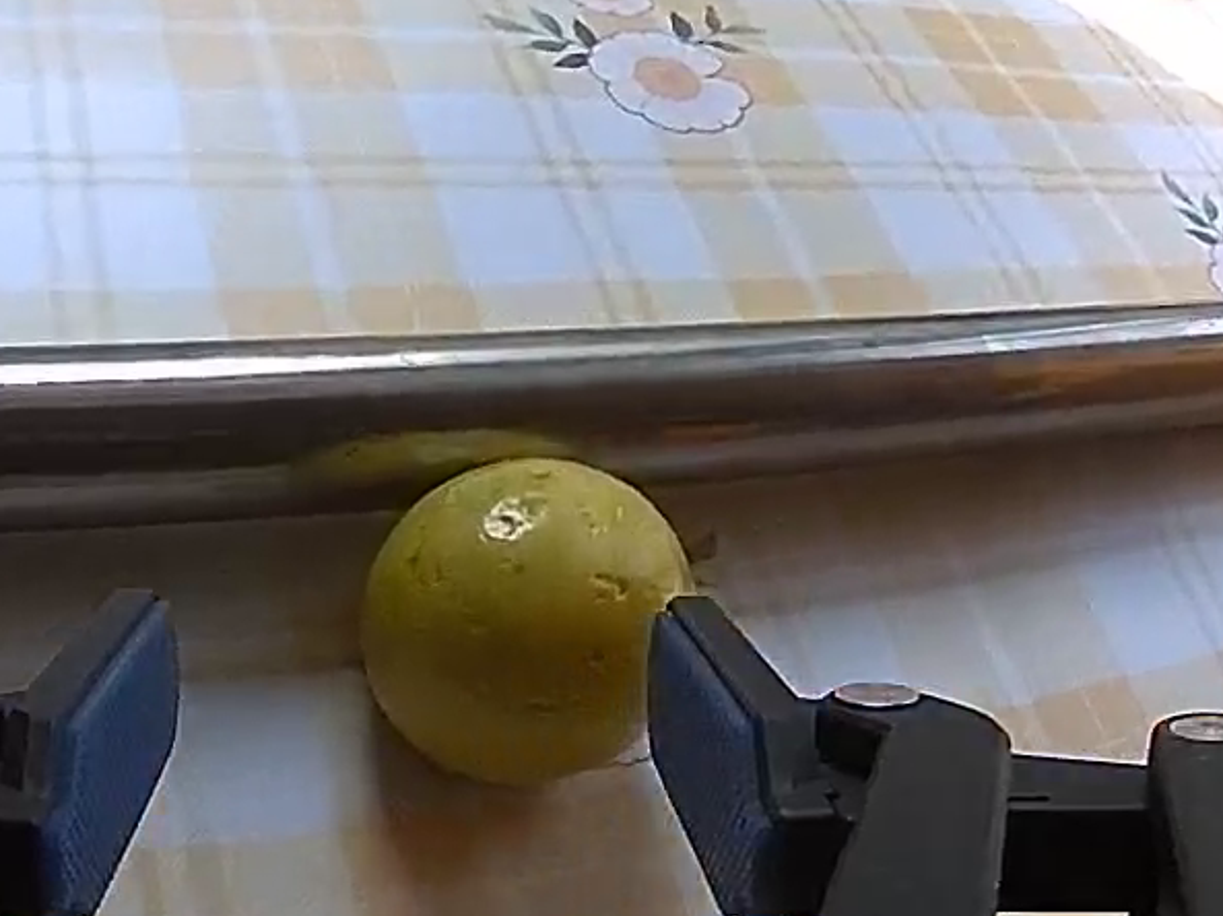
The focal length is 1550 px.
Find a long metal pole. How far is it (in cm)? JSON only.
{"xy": [267, 428], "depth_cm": 22.3}
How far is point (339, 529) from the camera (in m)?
0.240
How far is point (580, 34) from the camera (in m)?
0.358
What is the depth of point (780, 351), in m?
0.255
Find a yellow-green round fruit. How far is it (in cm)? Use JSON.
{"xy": [518, 595], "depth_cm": 19.9}
